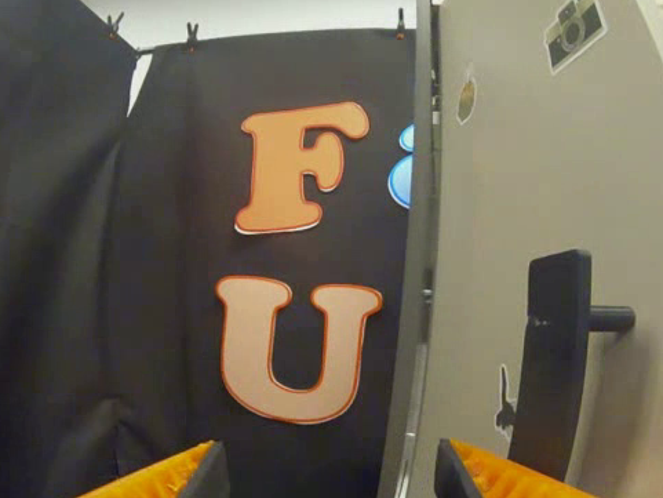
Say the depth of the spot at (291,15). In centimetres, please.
About 157.2 centimetres from the camera.
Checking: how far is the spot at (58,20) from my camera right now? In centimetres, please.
Roughly 58.1 centimetres from the viewpoint.
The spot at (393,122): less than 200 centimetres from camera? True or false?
true
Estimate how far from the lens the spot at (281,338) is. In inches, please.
I'd estimate 30.6 inches.
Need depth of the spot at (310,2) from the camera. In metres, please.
About 1.577 metres from the camera.
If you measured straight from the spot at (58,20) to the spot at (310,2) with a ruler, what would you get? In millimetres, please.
I get 1287 millimetres.
